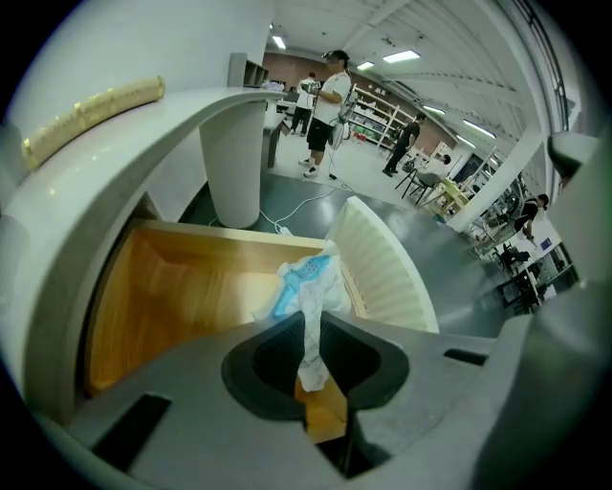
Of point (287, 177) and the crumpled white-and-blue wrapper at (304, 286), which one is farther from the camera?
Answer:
point (287, 177)
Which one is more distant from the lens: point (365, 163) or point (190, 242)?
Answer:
point (365, 163)
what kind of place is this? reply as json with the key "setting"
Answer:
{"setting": "indoor lab or workshop"}
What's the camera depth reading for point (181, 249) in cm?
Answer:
17
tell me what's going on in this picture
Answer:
a gripper holds a crumpled white and blue wrapper over an open wooden drawer, with several people in the room behind.
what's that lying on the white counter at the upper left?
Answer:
a long yellow tube-shaped pack
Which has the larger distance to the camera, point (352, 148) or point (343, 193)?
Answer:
point (352, 148)
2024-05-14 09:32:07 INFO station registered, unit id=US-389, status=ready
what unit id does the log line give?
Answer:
the unit id is US-389.
